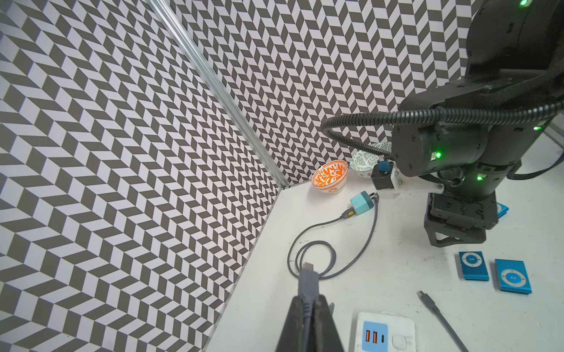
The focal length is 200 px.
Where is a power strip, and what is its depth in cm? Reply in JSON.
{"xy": [384, 330], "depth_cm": 28.7}
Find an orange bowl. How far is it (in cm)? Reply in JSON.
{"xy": [326, 172], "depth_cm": 63.5}
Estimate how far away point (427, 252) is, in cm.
34.3
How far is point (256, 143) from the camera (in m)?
0.726
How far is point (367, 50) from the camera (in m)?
0.484
